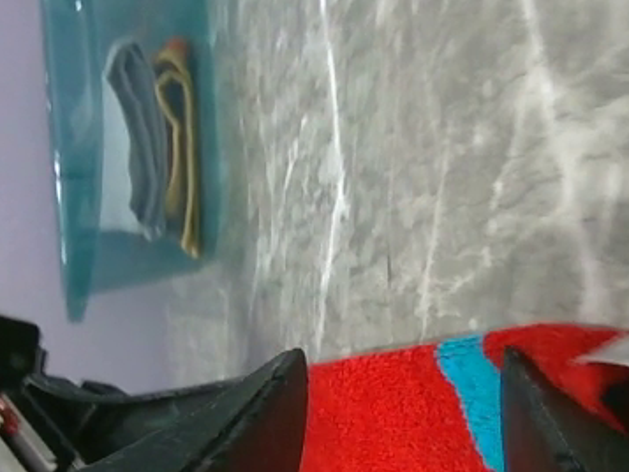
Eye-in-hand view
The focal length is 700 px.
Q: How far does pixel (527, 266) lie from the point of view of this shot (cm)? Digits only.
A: 14.2
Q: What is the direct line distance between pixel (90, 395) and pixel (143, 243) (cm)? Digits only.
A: 14.7
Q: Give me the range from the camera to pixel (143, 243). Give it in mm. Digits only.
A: 455
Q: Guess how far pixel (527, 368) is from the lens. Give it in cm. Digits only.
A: 12.4
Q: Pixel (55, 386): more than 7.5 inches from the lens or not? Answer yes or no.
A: Yes.
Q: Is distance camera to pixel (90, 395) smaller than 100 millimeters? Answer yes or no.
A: No.
